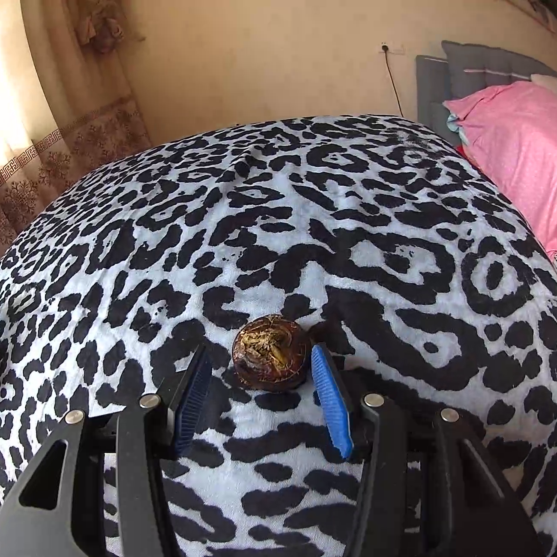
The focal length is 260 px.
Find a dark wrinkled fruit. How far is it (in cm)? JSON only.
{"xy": [272, 348], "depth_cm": 12.3}
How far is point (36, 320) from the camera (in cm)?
20.3
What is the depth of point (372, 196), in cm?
21.2
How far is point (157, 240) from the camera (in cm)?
23.4
